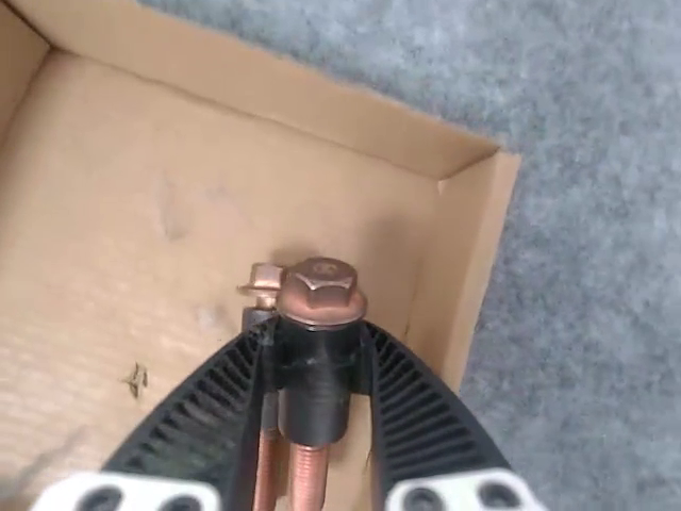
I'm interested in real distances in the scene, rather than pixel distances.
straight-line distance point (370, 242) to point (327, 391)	6 cm
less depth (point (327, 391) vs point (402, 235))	point (327, 391)
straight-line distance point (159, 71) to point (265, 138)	4 cm
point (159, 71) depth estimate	15 cm
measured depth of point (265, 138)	16 cm
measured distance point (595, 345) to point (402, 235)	8 cm
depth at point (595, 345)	17 cm
